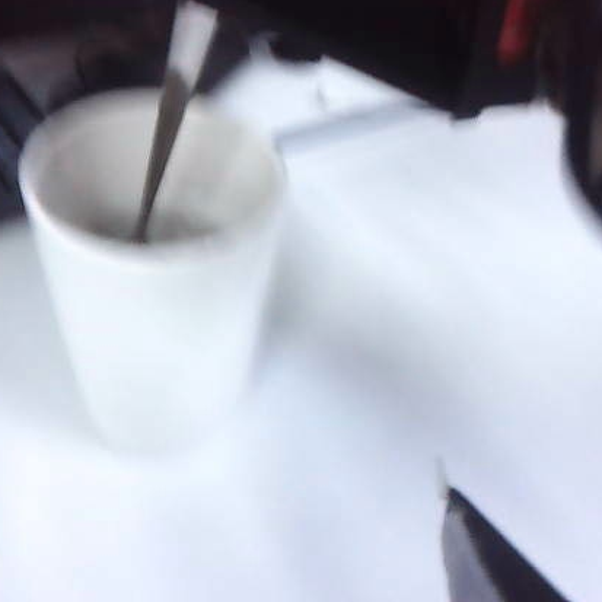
Q: distance left right from fingers to the cup? Use a full sentence.
A: Centering the tool tip on the cup calls for a sideways translation of 26 millimetres left.
Q: What is the projected distance from the fingertips to the cup along the approach direction? Use a full sentence.
A: Projected onto the approach axis, the distance from the fingertips to the cup comes to 94 millimetres.
